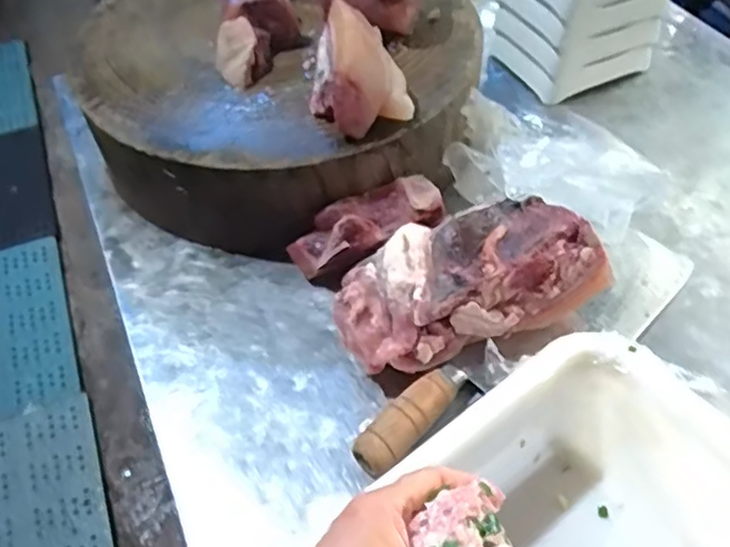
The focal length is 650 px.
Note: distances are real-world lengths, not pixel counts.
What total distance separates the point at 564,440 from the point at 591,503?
0.045 m

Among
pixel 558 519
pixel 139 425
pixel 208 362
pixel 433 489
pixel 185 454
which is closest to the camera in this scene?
pixel 433 489

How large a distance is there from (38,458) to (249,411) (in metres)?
0.972

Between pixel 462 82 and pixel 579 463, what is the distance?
0.347 metres

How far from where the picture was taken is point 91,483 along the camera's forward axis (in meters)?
1.267

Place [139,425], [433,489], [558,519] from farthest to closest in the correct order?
[139,425]
[558,519]
[433,489]

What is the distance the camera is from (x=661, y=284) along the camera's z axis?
56.4 cm

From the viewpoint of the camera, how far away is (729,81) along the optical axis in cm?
75.0

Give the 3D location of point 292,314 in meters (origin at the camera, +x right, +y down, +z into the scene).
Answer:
(-0.064, 0.036, 0.576)

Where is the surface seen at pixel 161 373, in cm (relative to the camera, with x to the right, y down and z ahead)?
(-16.6, 8.2, 54.3)

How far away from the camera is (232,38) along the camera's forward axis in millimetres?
599

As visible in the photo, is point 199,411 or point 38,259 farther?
point 38,259

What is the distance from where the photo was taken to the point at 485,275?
1.602ft

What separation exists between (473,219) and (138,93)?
32.7cm

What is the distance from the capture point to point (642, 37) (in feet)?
2.317

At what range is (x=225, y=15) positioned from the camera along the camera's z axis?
614 millimetres

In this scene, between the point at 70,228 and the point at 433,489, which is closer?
the point at 433,489

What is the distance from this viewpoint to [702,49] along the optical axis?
0.810 meters

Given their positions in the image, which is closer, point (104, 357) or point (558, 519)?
point (558, 519)

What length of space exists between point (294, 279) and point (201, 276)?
0.288ft

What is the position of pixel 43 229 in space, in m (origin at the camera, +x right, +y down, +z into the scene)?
(-0.801, -0.111, 1.652)

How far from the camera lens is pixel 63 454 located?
129.8 centimetres

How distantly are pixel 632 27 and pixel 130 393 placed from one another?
114.1 centimetres
